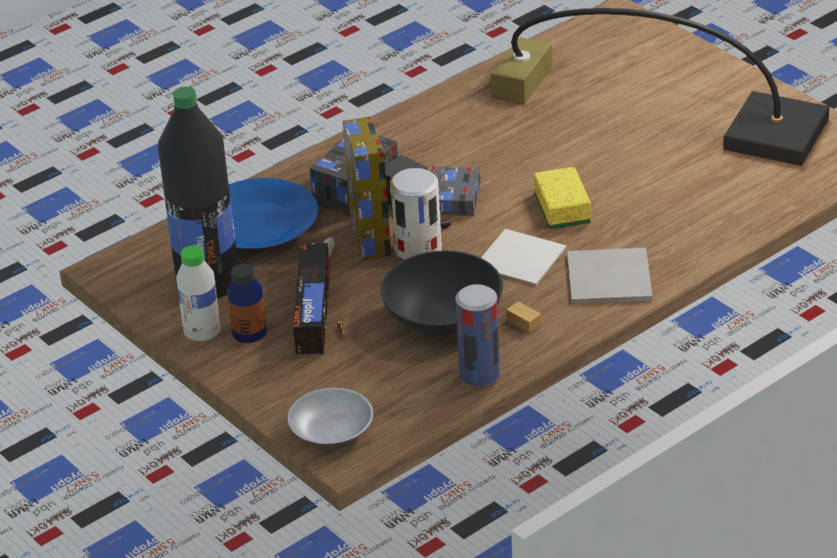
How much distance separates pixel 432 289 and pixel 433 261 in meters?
0.038

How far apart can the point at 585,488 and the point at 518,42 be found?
1183 millimetres

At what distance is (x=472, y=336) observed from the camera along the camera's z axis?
10.286ft

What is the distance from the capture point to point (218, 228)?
10.843ft

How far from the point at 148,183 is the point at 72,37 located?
25.15 inches

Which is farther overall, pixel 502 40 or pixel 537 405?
pixel 502 40

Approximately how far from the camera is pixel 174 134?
3.225m

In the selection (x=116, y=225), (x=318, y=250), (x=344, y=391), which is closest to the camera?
(x=344, y=391)

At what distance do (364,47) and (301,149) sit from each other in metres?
0.416

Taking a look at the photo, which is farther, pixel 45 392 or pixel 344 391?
pixel 45 392

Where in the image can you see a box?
(458, 189)

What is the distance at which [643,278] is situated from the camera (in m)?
3.344

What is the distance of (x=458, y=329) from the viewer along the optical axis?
10.330 ft

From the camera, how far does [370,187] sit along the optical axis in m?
3.350

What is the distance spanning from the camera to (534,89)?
12.272 ft

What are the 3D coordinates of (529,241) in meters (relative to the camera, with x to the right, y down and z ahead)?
(0.156, -0.053, 3.431)

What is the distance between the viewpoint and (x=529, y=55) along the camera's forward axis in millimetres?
3730

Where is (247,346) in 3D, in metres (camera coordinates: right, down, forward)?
(-0.230, 0.091, 3.281)
